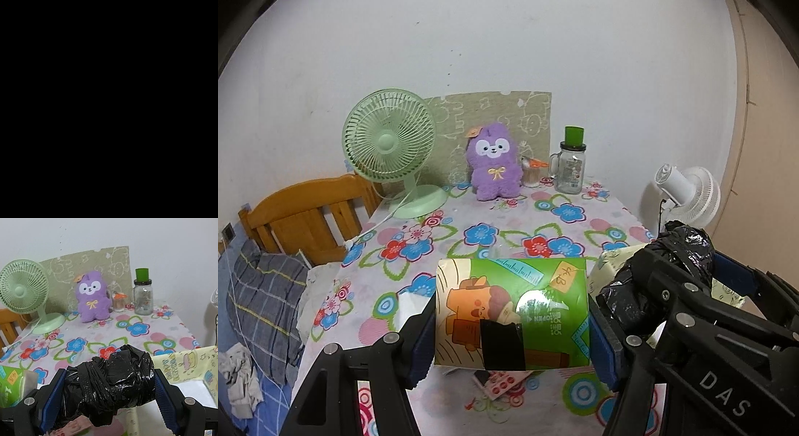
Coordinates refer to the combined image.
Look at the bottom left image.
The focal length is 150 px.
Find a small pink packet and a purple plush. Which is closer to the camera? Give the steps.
Small pink packet: at (68, 430), depth: about 23.5 cm
Purple plush: at (91, 299), depth: about 58.4 cm
Depths: 23.5 < 58.4
Closer: small pink packet
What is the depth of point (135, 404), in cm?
9.8
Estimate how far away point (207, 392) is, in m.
0.257
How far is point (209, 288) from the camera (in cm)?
66.9
